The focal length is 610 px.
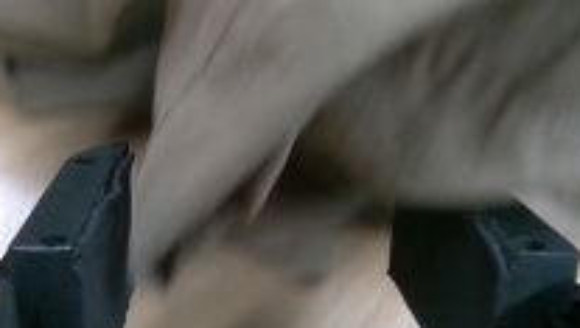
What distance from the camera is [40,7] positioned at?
0.386 ft

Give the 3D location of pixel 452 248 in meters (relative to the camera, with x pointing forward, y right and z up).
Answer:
(0.085, 0.021, -0.011)

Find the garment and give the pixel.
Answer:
[393,1]

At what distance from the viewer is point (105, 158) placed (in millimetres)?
90

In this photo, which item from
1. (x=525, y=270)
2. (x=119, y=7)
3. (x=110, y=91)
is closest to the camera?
(x=525, y=270)

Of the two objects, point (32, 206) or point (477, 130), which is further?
point (32, 206)

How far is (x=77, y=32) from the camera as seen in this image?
0.391 ft

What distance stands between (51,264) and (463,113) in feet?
0.19

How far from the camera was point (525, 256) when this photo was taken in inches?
2.88

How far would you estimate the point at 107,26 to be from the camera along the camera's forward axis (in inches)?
4.45

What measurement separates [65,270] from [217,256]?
6.4 centimetres

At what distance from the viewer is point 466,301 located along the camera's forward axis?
0.267 feet

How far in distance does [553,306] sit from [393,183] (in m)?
0.03

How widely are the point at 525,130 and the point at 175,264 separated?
0.231ft

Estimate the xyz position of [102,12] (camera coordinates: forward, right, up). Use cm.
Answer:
(10.9, -3.5, 2.8)

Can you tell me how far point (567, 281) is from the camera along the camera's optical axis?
75mm

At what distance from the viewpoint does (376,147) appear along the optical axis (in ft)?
0.29

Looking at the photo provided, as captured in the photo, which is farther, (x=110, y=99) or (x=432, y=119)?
(x=110, y=99)
